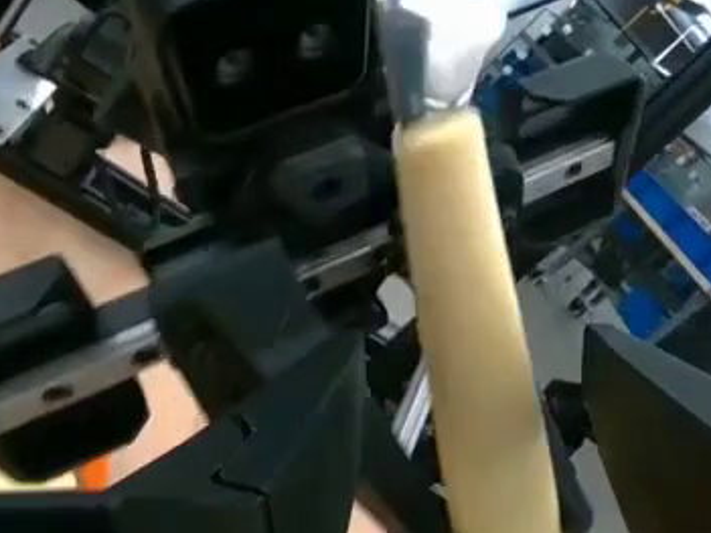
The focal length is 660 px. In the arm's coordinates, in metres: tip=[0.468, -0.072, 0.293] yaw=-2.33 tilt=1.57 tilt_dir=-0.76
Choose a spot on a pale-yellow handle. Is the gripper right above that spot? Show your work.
Pale-yellow handle: pixel (454, 309)
Where the gripper would land: below the picture
Error right in the picture ≈ -0.009 m
Error up in the picture ≈ -0.008 m (measured parallel to the ground, though from here the point appears above the landing spot)
Picture right, in the arm's axes = (cos(yaw), sin(yaw)) = (cos(-2.33), sin(-2.33)) = (-0.688, -0.725)
Picture up, in the arm's axes = (-sin(yaw), cos(yaw)) = (0.725, -0.688)
Move = error right × picture right + error up × picture up = -0.009 × (-0.688, -0.725) + (-0.008) × (0.725, -0.688) = (0.000, 0.012) m
Target = tip + move = (0.468, -0.072) + (0.000, 0.012) = (0.468, -0.060) m
Length of the move = √(0.000² + 0.012²) = 0.012 m
Lined up (within 0.02 m)? 0.012 < 0.02, so yes
